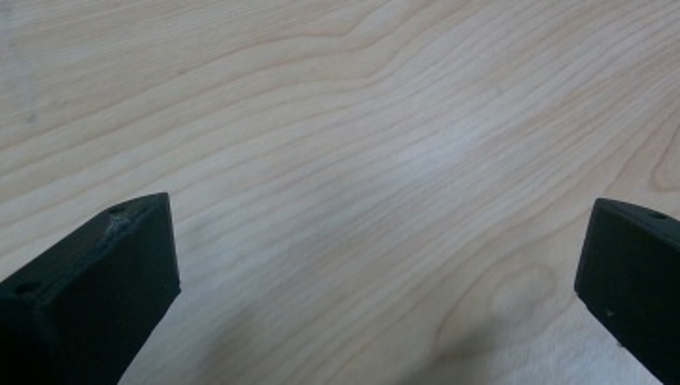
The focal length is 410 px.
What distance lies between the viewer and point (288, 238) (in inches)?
4.96

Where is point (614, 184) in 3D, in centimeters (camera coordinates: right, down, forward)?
(9.4, -0.3, 14.0)

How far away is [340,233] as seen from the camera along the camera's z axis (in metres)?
0.127

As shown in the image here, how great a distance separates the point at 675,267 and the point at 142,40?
0.183 meters

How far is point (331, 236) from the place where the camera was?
127mm

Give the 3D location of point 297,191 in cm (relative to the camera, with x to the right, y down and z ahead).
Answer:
(-1.4, 0.0, 13.4)

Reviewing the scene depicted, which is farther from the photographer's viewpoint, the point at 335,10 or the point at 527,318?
the point at 335,10

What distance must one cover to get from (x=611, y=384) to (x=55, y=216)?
169mm

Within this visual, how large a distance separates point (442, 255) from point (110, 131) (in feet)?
0.396

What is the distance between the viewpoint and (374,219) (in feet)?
0.426

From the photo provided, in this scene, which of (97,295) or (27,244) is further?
(27,244)

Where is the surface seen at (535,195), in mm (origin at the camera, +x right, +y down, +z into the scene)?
(65, 1, 136)

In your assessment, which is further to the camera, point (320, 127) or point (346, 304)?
point (320, 127)

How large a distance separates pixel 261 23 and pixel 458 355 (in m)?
0.147

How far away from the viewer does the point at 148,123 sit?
0.478ft

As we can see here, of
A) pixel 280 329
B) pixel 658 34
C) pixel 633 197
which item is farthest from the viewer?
pixel 658 34

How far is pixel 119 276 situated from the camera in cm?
6.8

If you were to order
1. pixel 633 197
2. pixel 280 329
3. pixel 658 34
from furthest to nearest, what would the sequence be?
pixel 658 34 → pixel 633 197 → pixel 280 329

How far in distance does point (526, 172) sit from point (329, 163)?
0.221ft

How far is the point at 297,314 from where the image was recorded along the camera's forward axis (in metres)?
0.115

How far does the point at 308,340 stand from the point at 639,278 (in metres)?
0.078

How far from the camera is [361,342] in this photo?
11.2 cm

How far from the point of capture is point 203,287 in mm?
118
